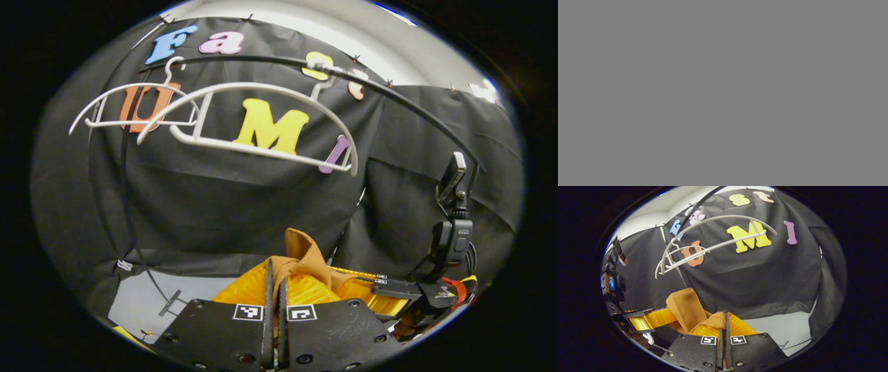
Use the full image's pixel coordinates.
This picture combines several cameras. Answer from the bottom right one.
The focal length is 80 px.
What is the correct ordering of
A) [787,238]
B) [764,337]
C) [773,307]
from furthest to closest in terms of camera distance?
[773,307] → [787,238] → [764,337]

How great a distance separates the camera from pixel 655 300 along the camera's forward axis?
0.807 metres

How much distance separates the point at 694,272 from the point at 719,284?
35.6 cm

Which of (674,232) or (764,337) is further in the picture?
(674,232)

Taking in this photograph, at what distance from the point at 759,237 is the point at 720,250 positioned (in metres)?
0.403

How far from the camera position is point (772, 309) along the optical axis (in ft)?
3.354

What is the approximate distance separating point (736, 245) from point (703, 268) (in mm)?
460

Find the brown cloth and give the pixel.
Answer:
[686,310]

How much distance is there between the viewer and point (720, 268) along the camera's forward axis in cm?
85.9

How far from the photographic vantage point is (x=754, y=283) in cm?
85.0

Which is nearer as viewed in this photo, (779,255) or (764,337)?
(764,337)

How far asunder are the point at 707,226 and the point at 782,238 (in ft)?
2.477

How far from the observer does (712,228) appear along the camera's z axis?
675 millimetres

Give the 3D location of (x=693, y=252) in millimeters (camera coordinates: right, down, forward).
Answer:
(-350, -374, 855)

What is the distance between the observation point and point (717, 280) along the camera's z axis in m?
0.947

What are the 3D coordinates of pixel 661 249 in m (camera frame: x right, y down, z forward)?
(-0.794, -0.460, 0.755)

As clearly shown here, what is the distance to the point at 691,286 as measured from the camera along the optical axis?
3.612 ft

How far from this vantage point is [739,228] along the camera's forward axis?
0.607 metres
